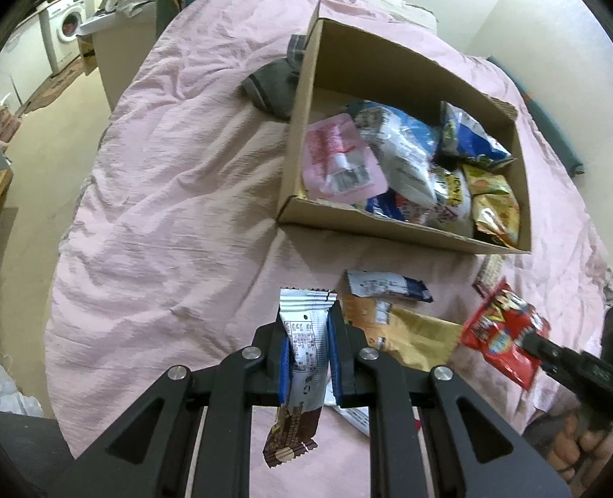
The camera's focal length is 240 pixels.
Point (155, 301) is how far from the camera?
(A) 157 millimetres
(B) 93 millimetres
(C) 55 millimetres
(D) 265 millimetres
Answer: A
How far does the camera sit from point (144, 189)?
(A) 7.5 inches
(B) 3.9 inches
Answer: A
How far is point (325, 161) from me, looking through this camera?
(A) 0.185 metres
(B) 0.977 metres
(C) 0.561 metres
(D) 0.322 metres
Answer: A
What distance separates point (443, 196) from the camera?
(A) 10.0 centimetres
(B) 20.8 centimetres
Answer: B
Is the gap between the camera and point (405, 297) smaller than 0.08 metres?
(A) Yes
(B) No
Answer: B
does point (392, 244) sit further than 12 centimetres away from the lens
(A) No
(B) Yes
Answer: B
